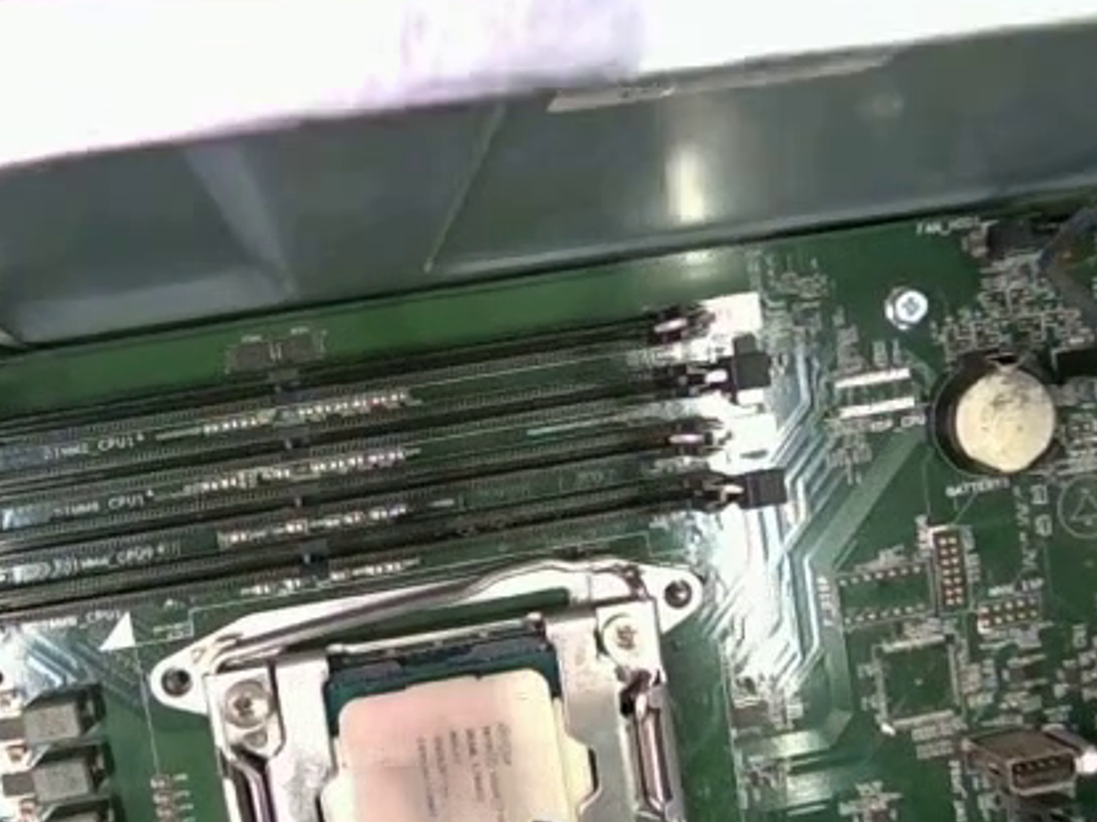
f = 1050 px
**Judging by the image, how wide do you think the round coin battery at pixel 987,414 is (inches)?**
Around 0.9 in

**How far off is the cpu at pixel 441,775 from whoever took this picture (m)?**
Around 0.191 m

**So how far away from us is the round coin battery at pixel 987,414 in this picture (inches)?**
Around 7.8 in

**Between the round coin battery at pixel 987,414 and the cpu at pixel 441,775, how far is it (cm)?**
Around 12.3 cm

